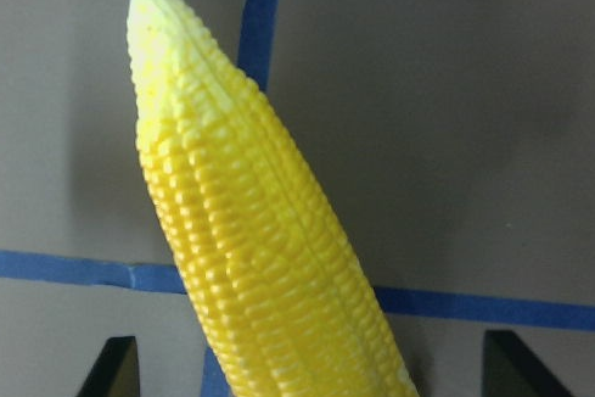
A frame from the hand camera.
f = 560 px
### Please report the distance between the lens and the corn. I need it in m.
approx. 0.147 m

### Check: the corn lies to the left of the end effector? Yes or no?
yes

